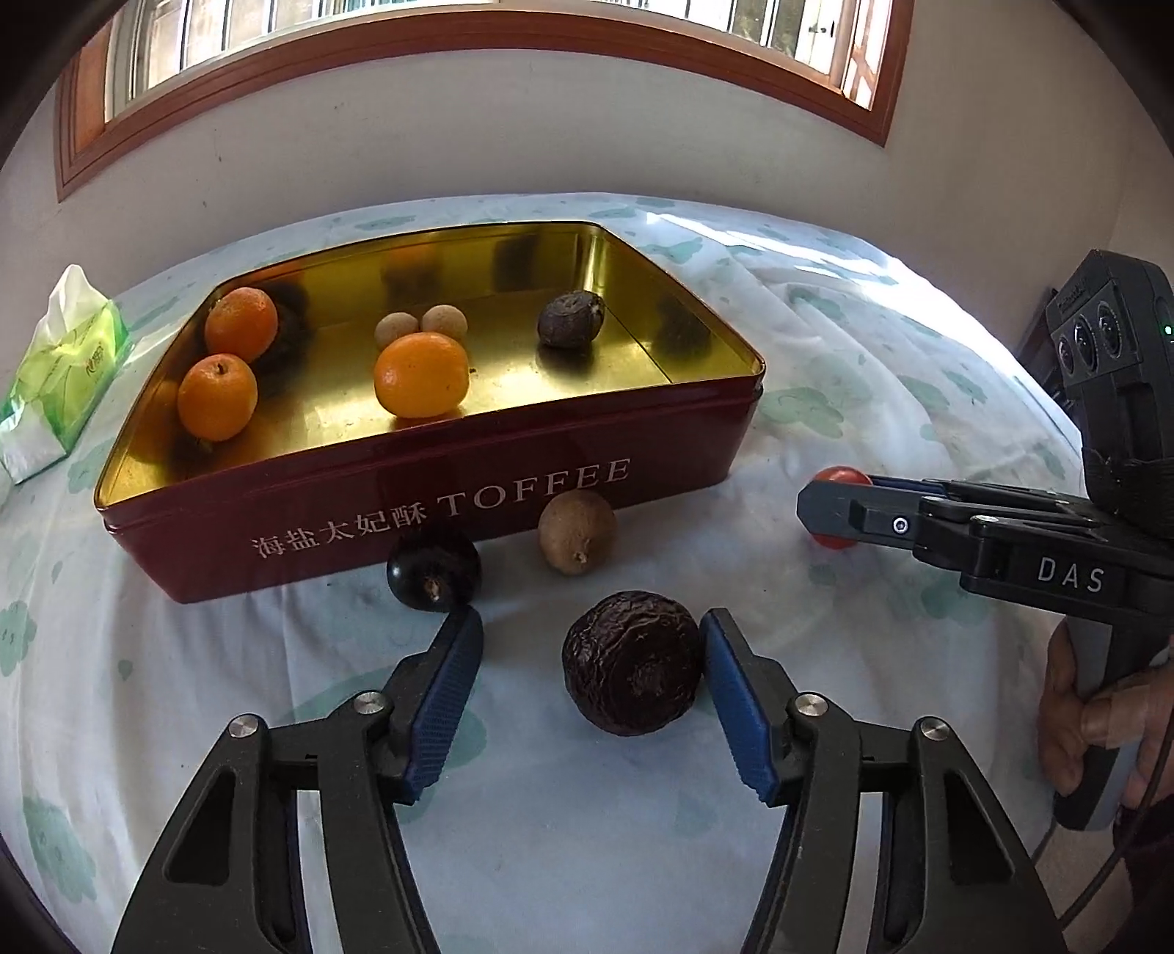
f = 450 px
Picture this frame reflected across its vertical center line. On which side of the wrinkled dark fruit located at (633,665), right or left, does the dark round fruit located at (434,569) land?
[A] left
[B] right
[B] right
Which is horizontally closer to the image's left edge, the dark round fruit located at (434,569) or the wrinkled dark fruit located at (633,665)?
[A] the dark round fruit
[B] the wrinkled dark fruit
[A] the dark round fruit
